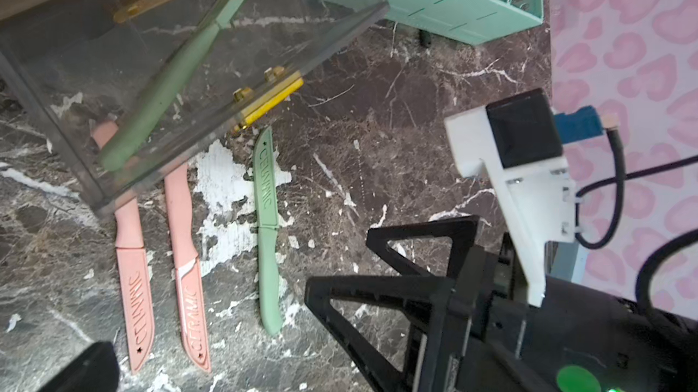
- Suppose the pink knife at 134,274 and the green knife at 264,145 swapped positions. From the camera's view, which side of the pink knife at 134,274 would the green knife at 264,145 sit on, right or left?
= left
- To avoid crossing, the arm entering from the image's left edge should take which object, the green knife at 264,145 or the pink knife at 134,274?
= the pink knife
